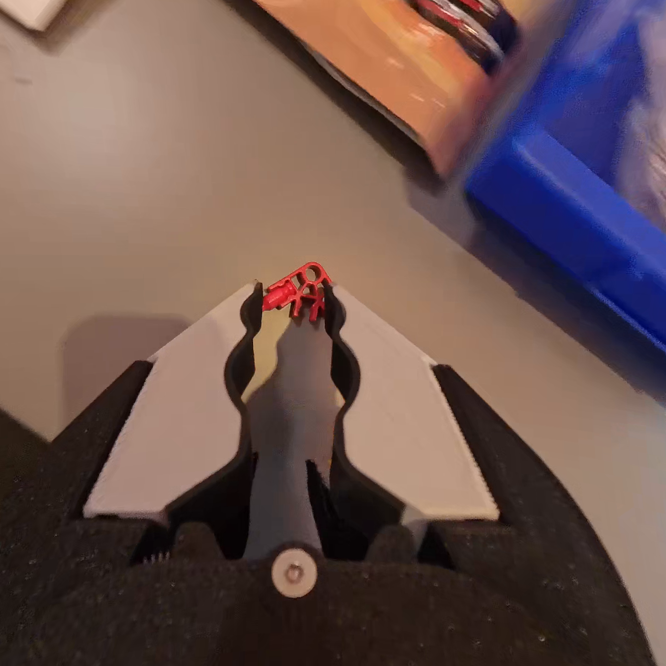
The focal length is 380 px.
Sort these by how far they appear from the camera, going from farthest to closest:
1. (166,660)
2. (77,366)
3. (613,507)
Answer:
(613,507)
(77,366)
(166,660)

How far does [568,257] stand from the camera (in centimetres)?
15.7

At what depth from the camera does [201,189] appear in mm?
151

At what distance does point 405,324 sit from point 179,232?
10.3cm

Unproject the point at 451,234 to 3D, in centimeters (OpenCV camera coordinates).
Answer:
(5.3, -4.5, 18.1)

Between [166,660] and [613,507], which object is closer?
[166,660]

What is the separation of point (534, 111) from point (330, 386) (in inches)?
4.68

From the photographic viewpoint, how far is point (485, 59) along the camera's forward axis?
172 mm

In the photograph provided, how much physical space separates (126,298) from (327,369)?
0.278 ft

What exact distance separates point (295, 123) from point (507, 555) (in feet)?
0.546

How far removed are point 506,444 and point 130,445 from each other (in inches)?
2.85

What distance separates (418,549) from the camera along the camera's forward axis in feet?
0.220

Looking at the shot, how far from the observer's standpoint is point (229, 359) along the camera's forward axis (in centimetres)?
9.4

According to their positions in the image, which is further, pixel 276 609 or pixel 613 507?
pixel 613 507

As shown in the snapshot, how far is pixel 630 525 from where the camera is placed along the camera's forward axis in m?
0.196

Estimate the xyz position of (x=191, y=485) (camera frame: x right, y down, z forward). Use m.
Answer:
(-0.025, 0.026, 0.064)

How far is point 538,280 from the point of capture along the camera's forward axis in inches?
7.56

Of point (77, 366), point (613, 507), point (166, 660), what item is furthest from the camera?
point (613, 507)

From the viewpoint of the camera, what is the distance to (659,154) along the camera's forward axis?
0.498ft

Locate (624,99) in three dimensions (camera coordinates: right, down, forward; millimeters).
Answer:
(141, -115, 202)

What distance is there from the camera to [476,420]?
0.084 m

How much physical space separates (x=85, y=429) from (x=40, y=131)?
0.131 metres
